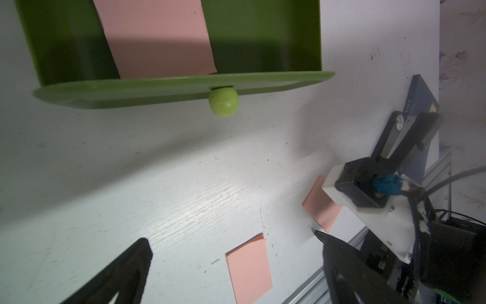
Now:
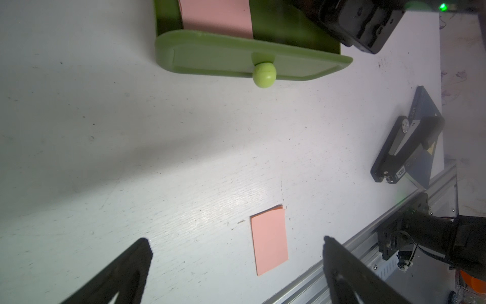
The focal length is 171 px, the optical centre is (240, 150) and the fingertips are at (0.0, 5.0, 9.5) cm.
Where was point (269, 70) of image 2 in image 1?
[227, 98]
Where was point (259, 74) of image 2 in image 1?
[215, 103]
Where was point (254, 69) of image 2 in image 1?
[210, 94]
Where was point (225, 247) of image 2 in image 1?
[199, 292]
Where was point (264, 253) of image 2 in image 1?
[244, 288]
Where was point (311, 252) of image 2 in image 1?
[298, 273]
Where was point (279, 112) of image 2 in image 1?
[253, 131]
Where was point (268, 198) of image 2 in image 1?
[246, 229]
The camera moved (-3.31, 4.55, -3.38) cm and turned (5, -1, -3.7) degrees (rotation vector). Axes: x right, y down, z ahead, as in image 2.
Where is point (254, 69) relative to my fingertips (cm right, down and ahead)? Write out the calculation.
Match in image 1: (210, 94)
Lens distortion: small
Corrected for the turn = (210, 94) rotated by (-5, 1, 3.7) degrees = (217, 109)
Parallax in y = 109 − 69 = 40 px
Pixels from centre = 109 − 150 = -41 px
Depth = (focal length × move down − pixels from centre × move ahead) / parallax = (171 × 4.55 − (-41) × (-3.38)) / 40 = (778.05 − 138.58) / 40 = 639.47 / 40 = 16.0 cm
Right of the camera ≈ 1.3 cm
Down from the camera ≈ -7.1 cm
Offset = (right, down, depth) − fingertips = (1.3, -7.1, 16.0) − (0.0, 5.0, 9.5) = (1.3, -12.1, 6.5) cm
Between the fingers? no
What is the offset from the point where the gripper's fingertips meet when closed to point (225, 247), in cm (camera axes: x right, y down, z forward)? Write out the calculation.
Match in image 1: (199, 292)
Lens distortion: small
Corrected for the turn = (199, 292) rotated by (-5, 1, 3.7) degrees = (189, 315)
Parallax in y = 315 − 247 = 68 px
Pixels from centre = 315 − 150 = 165 px
Depth = (focal length × move down − pixels from centre × move ahead) / parallax = (171 × 4.55 − 165 × (-3.38)) / 68 = (778.05 − (-557.7)) / 68 = 1335.75 / 68 = 19.6 cm
Right of the camera ≈ -1.6 cm
Down from the camera ≈ 10.5 cm
Offset = (right, down, depth) − fingertips = (-1.6, 10.5, 19.6) − (0.0, 5.0, 9.5) = (-1.6, 5.5, 10.1) cm
Between the fingers? no
